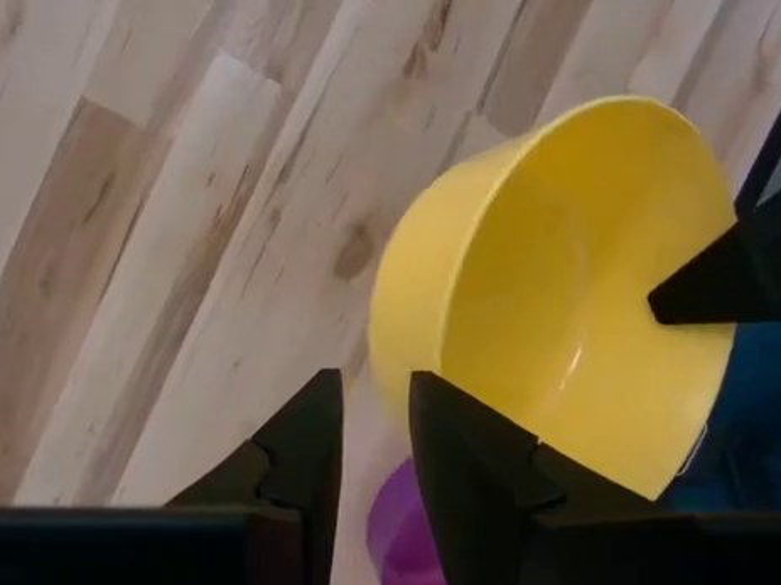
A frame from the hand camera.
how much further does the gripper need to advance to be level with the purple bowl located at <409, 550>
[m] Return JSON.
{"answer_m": 0.188}
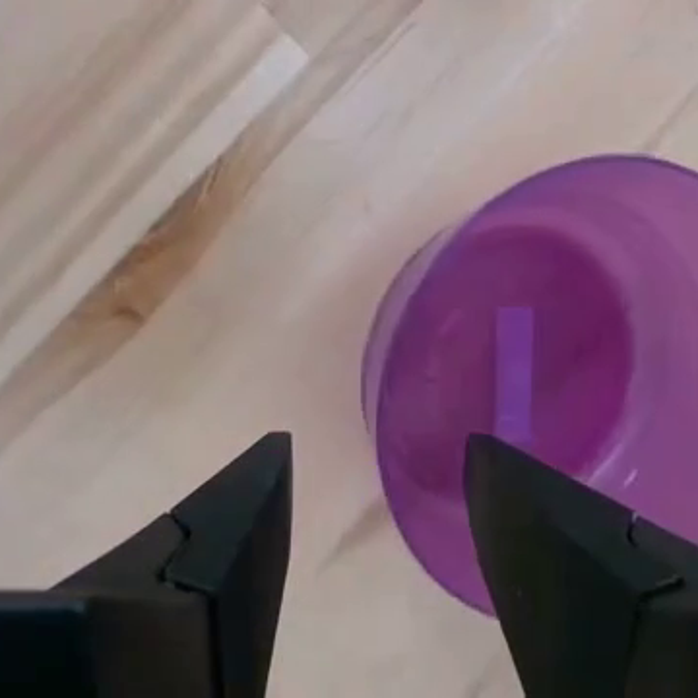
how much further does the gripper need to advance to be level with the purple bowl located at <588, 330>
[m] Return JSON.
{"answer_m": 0.099}
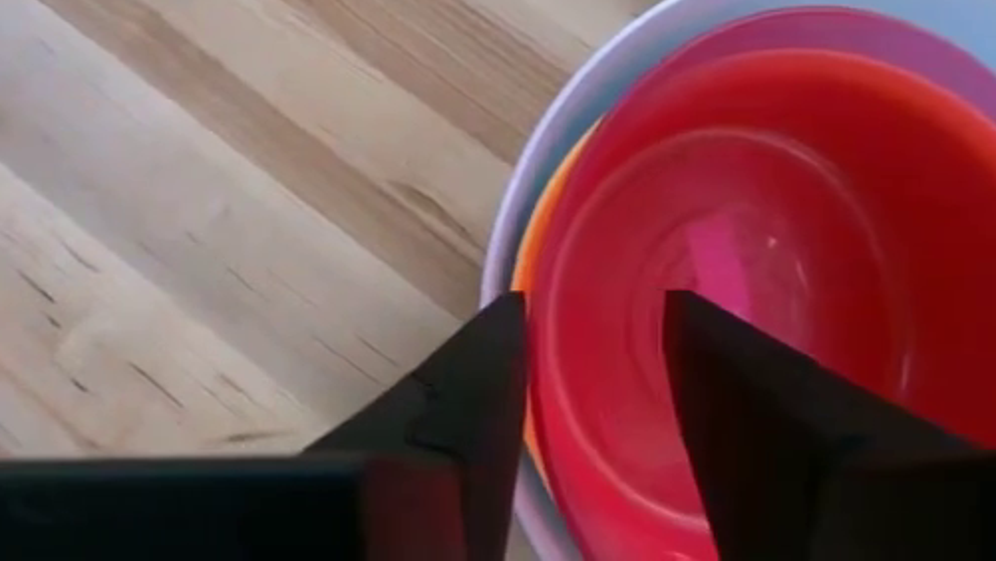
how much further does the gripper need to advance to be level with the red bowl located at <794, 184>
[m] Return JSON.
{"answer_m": 0.055}
